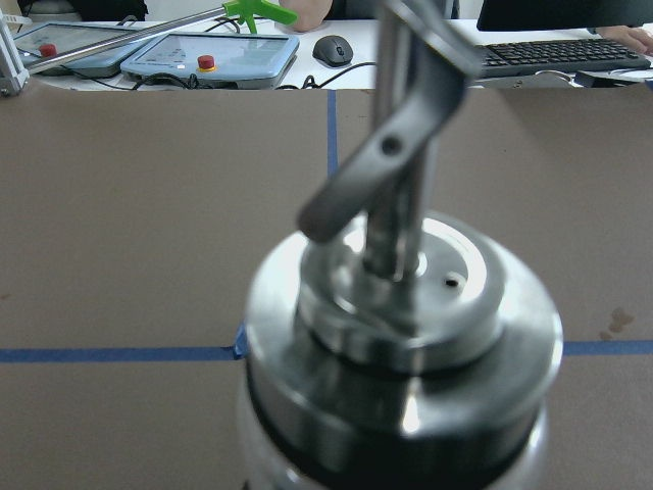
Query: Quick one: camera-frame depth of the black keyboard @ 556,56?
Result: 36.6 inches
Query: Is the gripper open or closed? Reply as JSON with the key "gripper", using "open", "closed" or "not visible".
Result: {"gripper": "not visible"}
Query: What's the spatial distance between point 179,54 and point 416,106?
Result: 35.8 inches
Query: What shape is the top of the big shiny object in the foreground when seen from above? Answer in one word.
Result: Round
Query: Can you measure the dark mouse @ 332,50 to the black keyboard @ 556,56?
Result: 17.5 inches
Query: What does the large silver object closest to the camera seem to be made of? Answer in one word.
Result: Metal
